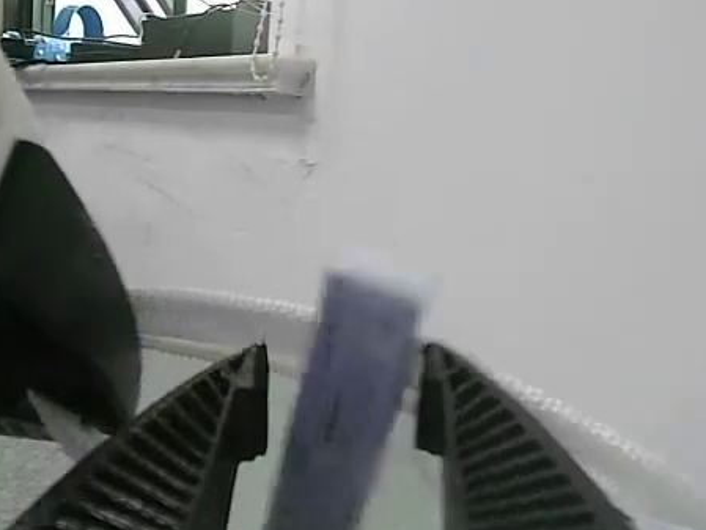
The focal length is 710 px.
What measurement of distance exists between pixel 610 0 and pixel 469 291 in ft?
0.66

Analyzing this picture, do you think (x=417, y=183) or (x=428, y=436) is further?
(x=417, y=183)

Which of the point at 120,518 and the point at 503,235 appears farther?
the point at 503,235

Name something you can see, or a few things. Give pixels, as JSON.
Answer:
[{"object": "eraser", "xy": [348, 428]}]

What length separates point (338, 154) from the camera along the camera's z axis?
21.77 inches

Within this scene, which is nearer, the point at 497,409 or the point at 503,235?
the point at 497,409

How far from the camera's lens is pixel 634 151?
402mm

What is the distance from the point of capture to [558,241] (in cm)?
43.7

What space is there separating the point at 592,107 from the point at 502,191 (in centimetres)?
7.6

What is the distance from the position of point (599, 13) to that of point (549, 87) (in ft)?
0.16

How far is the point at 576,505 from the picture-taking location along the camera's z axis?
0.09m

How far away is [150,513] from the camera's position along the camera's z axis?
0.09 metres

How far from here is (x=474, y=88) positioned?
467 mm

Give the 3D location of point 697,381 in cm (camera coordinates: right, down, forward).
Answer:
(18.3, 6.1, 38.9)

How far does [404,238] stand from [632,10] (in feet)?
0.69

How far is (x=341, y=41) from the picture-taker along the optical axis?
539 millimetres

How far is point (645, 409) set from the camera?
410 mm

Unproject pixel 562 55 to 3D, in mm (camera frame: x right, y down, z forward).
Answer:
(126, -126, 425)
